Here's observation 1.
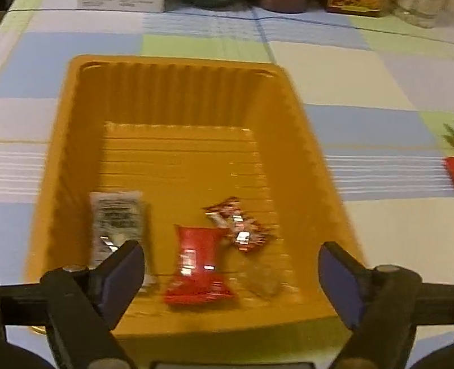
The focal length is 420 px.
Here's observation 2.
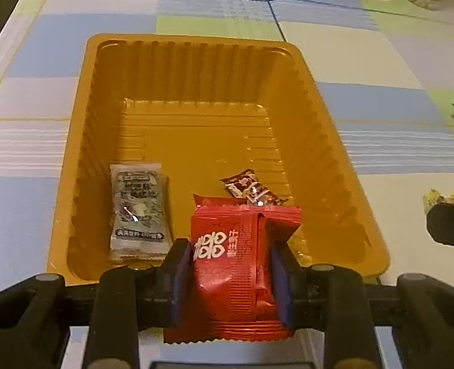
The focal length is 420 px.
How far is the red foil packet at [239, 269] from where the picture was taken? 14.0 cm
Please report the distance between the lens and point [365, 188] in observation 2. 38.7 cm
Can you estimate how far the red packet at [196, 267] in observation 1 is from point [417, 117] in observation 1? 36.6 cm
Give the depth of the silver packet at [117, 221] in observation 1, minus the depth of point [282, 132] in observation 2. -9.7 cm
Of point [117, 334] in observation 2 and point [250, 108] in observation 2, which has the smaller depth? Point [117, 334] in observation 2
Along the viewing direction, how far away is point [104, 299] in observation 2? 8.8 cm
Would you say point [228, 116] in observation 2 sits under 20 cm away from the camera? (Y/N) N
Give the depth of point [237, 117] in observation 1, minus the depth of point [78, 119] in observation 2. 12.7 cm
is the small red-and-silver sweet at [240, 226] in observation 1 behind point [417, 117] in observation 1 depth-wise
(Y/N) N
